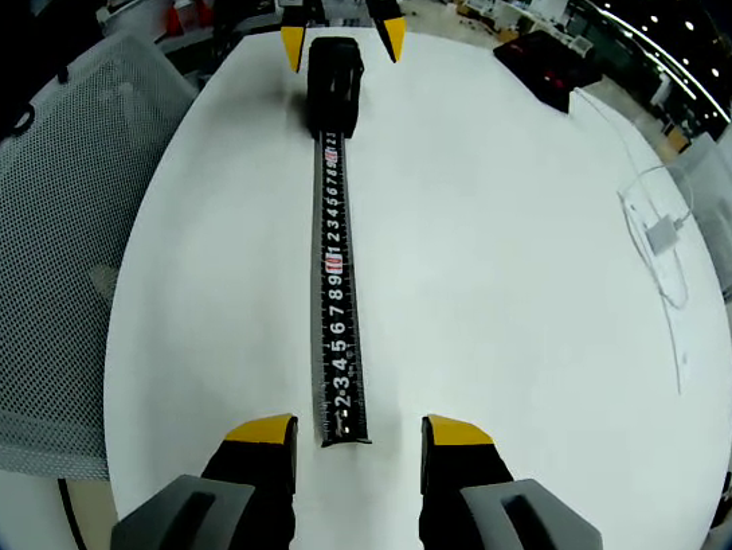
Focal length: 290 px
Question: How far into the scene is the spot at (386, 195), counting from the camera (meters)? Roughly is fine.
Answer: 0.21 meters

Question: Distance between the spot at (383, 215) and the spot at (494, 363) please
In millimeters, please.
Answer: 129 millimeters

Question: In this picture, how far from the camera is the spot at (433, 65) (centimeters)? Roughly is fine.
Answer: 33 centimeters

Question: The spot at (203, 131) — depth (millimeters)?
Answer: 230 millimeters

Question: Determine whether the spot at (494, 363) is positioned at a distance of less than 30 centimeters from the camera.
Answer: yes

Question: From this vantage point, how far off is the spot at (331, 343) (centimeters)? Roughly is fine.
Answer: 16 centimeters

